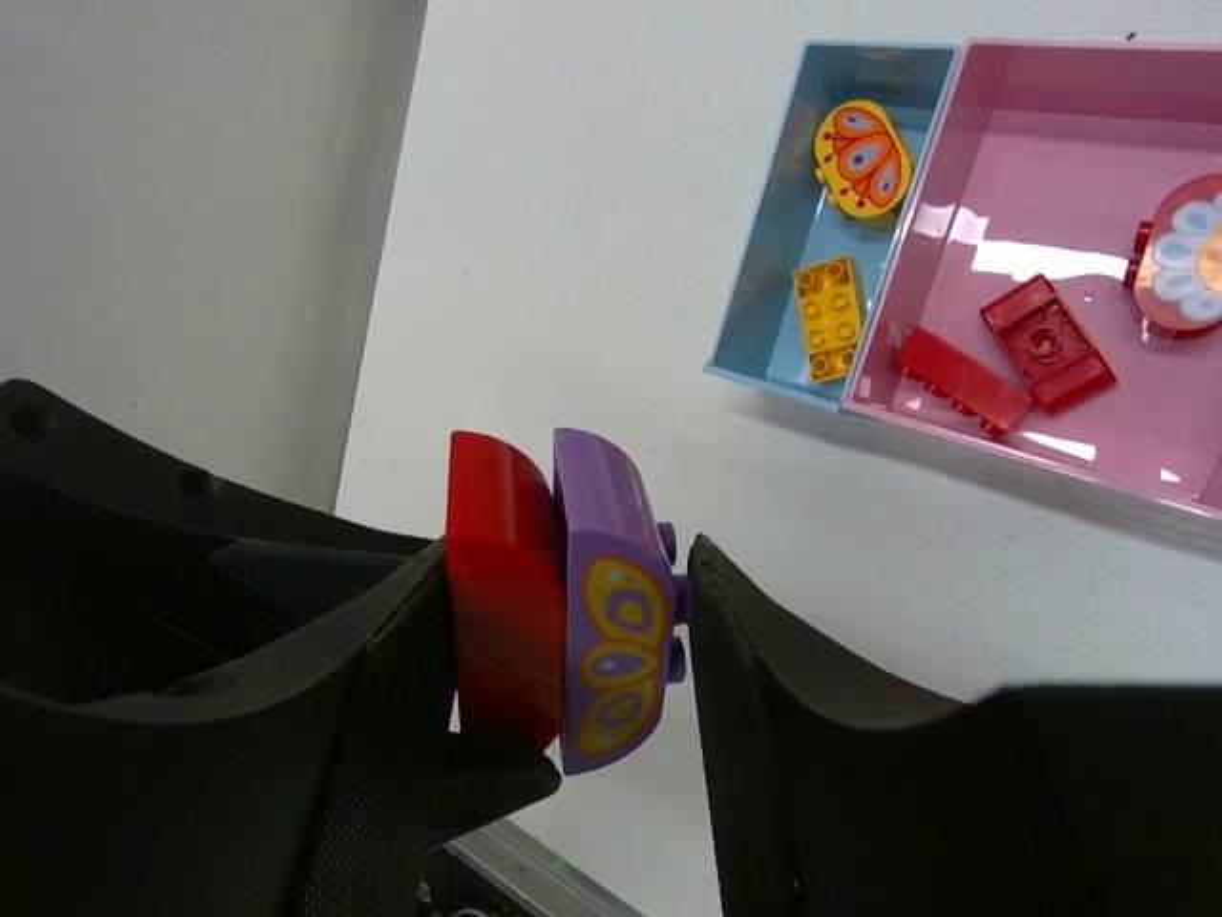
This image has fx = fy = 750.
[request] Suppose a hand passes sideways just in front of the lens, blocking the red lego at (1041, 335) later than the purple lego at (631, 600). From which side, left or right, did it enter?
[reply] left
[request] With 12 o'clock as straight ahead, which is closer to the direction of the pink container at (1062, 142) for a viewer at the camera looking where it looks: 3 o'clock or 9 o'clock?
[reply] 3 o'clock
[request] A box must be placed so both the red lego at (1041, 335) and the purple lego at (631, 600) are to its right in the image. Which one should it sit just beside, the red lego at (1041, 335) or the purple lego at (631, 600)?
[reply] the purple lego
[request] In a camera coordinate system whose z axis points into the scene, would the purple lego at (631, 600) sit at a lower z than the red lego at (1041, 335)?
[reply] yes
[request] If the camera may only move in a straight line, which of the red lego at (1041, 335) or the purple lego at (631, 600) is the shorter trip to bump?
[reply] the purple lego
